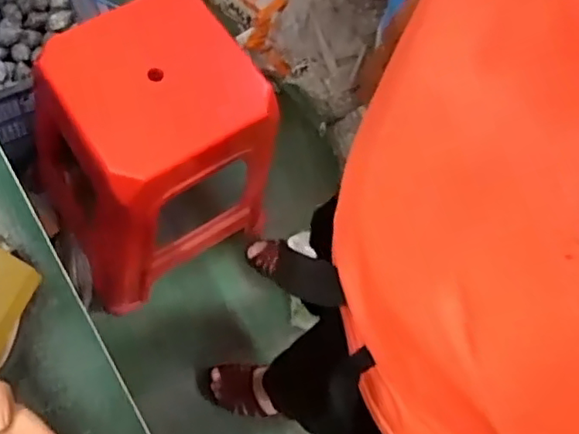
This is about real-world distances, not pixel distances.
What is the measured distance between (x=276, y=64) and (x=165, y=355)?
66.8 cm

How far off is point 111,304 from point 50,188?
0.263m

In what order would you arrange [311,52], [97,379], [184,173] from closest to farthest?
[97,379] → [184,173] → [311,52]

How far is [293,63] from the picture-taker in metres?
1.254

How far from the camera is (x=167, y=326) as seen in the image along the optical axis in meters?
1.184

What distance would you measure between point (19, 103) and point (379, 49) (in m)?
0.655

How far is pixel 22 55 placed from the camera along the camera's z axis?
4.009 feet

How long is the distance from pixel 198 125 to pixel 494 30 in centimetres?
60.2

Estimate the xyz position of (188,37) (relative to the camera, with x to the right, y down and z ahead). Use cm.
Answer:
(-15.4, -27.1, 85.9)

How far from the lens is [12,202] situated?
451 mm

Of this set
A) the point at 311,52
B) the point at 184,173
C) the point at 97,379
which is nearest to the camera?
the point at 97,379

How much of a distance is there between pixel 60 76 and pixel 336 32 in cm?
71.7

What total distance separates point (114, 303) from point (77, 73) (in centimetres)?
46.4

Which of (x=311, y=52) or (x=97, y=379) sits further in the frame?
(x=311, y=52)

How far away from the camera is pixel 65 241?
1122 millimetres

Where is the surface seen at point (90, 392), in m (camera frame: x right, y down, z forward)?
(-0.147, 0.127, 0.425)

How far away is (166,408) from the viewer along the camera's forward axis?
1.138m

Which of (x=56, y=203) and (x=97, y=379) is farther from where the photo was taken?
(x=56, y=203)

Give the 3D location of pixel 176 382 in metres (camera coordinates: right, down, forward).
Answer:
(-0.229, 0.316, 1.168)

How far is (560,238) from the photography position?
6.70 inches

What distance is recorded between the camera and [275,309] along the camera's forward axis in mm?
1239

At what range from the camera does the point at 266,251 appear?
122.4cm
